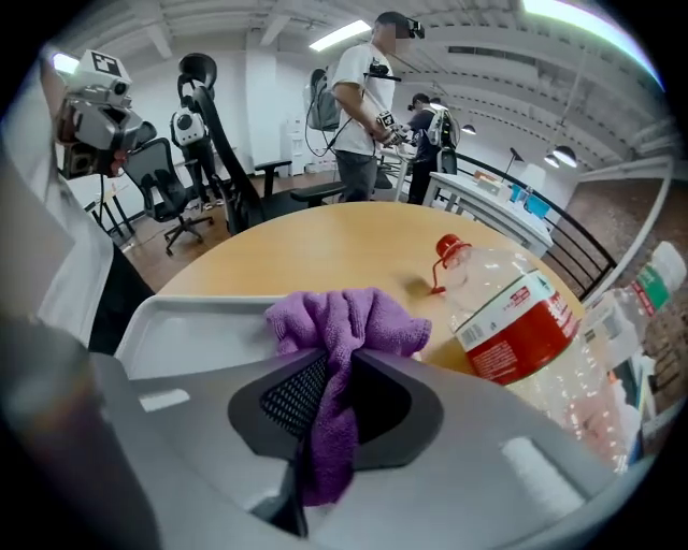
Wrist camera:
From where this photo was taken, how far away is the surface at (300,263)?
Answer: 23.0 cm
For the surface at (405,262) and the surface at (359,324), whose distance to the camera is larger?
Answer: The surface at (405,262)
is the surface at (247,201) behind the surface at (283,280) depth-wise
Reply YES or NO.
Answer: YES
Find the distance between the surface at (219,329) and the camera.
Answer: 13.3 cm
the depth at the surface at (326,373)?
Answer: 9.9 cm
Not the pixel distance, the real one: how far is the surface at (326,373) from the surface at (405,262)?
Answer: 19.2 cm
